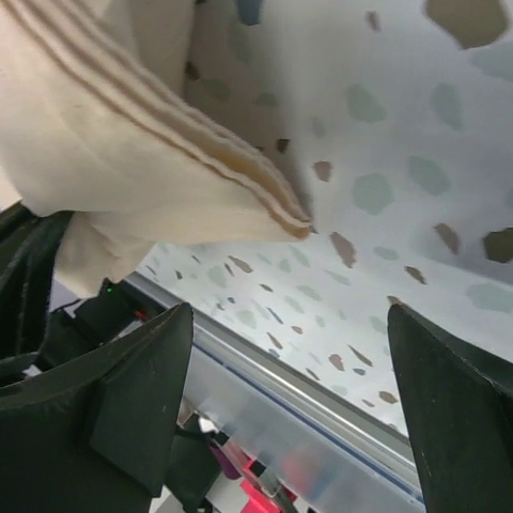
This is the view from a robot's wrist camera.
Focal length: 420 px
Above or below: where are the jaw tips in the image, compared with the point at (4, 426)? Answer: above
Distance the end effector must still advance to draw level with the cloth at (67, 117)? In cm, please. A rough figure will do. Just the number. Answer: 3
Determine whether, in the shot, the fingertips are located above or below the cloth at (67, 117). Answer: below
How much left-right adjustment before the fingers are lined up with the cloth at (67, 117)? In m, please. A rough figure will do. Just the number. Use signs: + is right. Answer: -0.07
